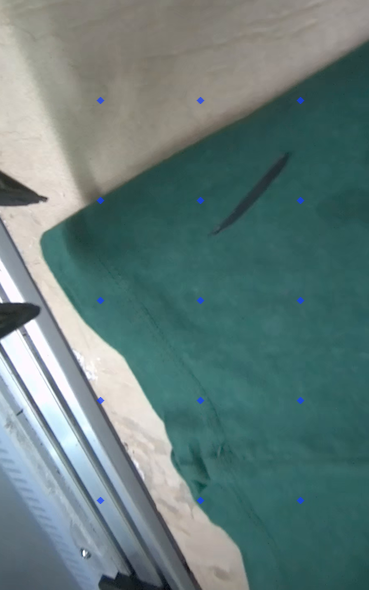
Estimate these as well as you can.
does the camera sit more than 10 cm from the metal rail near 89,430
yes

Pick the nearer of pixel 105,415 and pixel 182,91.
pixel 182,91

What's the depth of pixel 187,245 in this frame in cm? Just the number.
9.9

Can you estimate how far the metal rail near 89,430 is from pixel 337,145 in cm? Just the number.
19.8

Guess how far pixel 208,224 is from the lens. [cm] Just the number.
9.4

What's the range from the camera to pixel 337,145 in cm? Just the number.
7.1

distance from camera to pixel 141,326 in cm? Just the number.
12.2

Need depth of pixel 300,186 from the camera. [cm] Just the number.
7.9

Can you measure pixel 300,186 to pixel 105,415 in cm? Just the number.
16.1

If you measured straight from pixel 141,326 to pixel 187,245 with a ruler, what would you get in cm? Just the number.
4.3

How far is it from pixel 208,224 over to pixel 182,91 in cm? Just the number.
4.3

